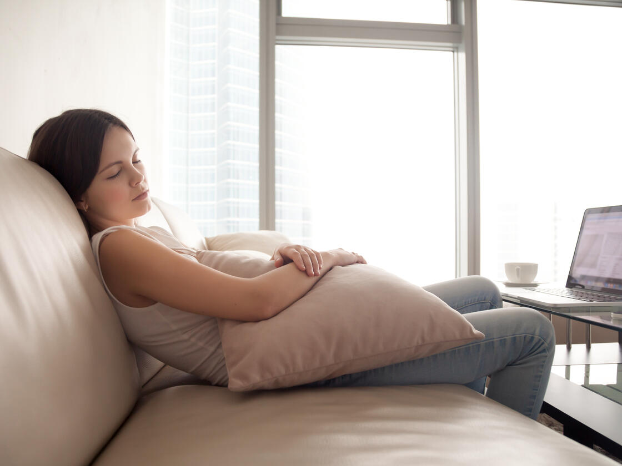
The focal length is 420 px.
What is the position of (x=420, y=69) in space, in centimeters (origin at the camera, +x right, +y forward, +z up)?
(80, 303, 119)

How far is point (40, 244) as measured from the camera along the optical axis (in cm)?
57

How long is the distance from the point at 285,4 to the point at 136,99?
55.8 inches

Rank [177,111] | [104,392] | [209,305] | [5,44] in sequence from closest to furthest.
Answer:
[104,392], [209,305], [5,44], [177,111]

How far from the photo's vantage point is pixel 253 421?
63 centimetres

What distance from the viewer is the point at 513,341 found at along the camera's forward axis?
0.85 metres

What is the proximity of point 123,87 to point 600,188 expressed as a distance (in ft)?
10.5

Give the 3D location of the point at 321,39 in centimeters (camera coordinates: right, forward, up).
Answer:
(7, 287, 132)

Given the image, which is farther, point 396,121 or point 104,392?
point 396,121

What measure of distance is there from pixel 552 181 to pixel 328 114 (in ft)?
5.62

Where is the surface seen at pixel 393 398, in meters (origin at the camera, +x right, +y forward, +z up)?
(0.15, 0.74, -0.29)

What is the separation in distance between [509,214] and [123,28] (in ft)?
8.57

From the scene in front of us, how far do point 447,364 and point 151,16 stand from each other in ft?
7.50

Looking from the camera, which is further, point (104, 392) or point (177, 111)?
point (177, 111)

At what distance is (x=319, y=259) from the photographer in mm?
900

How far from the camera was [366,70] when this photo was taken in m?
2.98

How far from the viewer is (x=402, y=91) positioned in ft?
9.88

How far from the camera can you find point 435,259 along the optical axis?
9.91 feet

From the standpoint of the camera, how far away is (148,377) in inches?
38.4

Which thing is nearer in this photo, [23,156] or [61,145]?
[61,145]

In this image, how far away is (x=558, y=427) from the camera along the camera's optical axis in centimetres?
150

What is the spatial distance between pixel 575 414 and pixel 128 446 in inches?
37.3

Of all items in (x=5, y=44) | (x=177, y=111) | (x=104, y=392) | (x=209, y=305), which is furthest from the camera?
(x=177, y=111)
